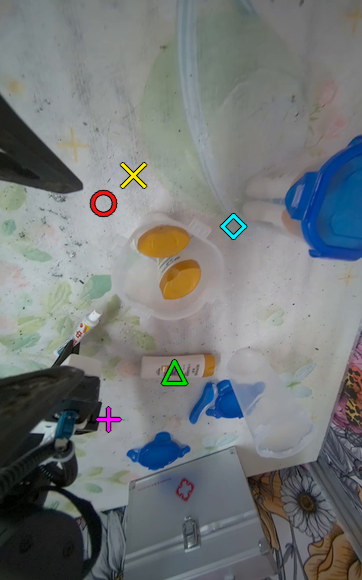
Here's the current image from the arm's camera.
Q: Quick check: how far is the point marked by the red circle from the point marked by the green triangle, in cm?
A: 27.3
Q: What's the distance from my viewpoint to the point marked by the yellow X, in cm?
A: 24.6
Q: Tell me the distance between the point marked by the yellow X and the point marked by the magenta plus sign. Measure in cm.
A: 43.4
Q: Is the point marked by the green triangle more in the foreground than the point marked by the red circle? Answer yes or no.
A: no
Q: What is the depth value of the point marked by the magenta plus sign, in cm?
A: 41.7
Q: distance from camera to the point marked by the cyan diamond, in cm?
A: 28.9
